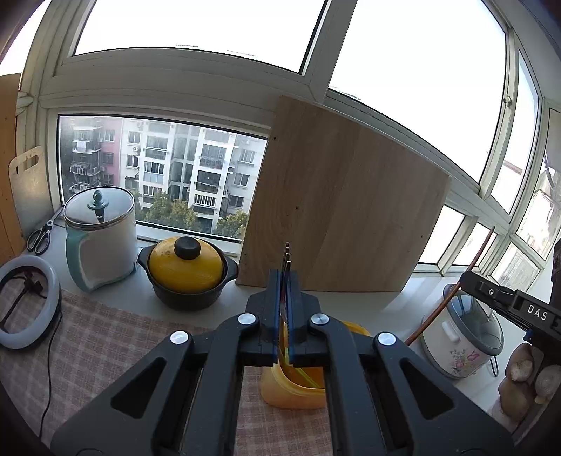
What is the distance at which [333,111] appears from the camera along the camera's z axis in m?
0.371

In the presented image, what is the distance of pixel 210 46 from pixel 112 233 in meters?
0.406

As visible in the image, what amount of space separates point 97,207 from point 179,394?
0.418 meters

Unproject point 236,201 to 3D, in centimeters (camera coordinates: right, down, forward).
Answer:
(-11.4, -5.2, 53.6)

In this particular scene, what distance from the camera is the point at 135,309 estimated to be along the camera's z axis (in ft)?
1.039

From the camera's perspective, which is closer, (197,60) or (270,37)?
(197,60)

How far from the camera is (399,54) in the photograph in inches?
15.21

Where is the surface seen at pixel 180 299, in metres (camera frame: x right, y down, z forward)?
(-0.175, 0.134, 0.326)

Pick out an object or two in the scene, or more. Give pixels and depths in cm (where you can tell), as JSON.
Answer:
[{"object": "yellow-lidded black pot", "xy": [186, 270], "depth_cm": 34.0}, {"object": "large wooden board", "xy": [343, 224], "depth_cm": 47.2}, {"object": "checked cloth", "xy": [94, 350]}, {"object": "ring light", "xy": [24, 308]}, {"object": "fork", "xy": [287, 256]}, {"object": "yellow utensil holder", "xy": [291, 389], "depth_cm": 17.9}]

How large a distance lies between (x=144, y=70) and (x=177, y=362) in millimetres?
472

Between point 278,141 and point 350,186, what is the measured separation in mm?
178

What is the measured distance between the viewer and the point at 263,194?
417mm

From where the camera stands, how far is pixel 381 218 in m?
0.487

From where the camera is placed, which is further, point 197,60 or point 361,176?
point 361,176

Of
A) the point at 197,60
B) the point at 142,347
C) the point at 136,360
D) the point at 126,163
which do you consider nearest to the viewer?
the point at 136,360

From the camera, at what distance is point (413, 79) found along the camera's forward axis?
430 millimetres

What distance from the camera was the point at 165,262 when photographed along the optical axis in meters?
0.336

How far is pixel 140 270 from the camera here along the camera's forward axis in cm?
40.3
